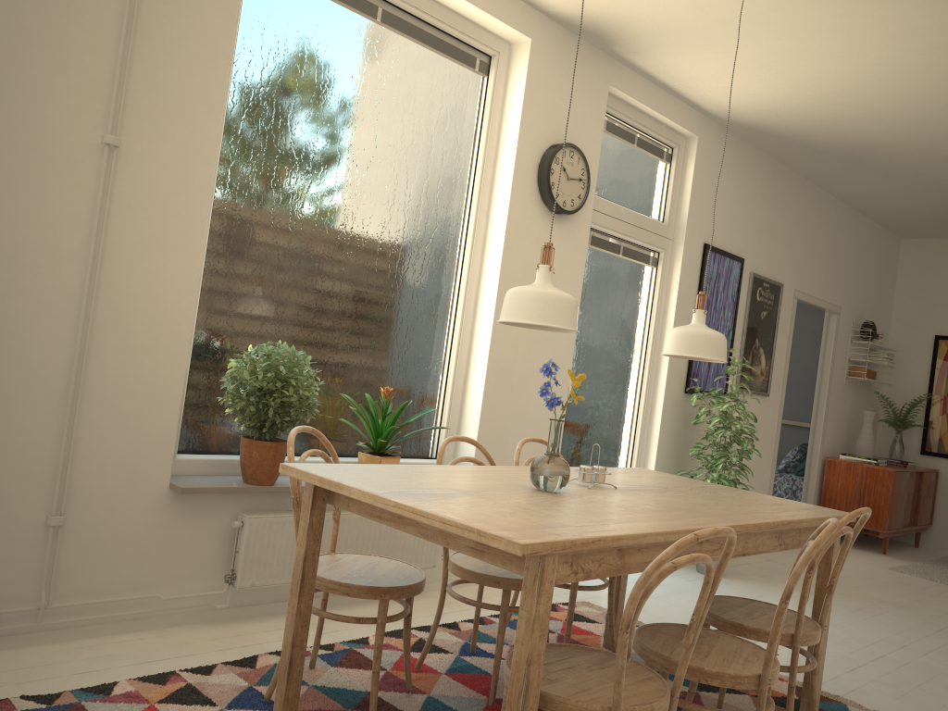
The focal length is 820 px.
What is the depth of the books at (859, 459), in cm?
702.1
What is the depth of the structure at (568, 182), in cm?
431.6
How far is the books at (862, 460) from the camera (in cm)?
701.5
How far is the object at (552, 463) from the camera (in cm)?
242.7
